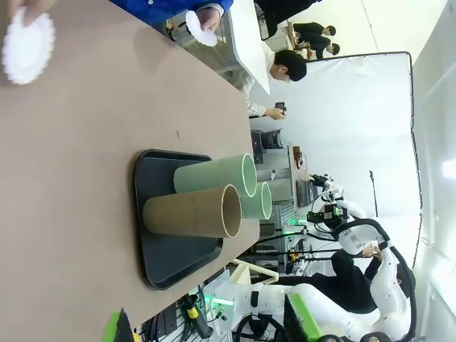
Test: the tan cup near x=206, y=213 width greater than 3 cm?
Yes.
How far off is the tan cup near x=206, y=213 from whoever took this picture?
Approximately 43.9 cm.
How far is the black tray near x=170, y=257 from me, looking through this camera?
Approximately 57.0 cm.
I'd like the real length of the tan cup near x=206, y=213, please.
Approximately 16.7 cm.
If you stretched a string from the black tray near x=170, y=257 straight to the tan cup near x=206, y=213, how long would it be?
Approximately 18.0 cm.
